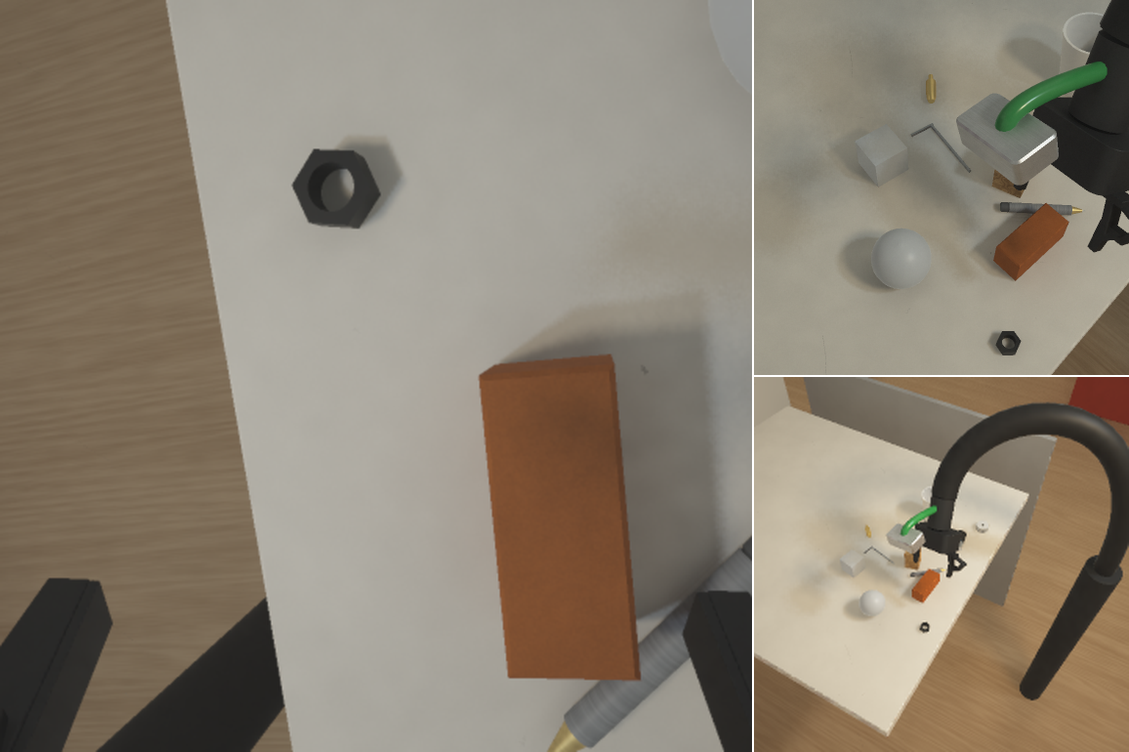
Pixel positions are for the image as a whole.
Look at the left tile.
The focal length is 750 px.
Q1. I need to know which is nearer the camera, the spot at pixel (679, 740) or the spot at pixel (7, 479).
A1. The spot at pixel (679, 740).

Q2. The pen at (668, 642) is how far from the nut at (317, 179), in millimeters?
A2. About 151 mm.

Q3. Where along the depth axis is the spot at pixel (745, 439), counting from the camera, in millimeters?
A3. About 185 mm.

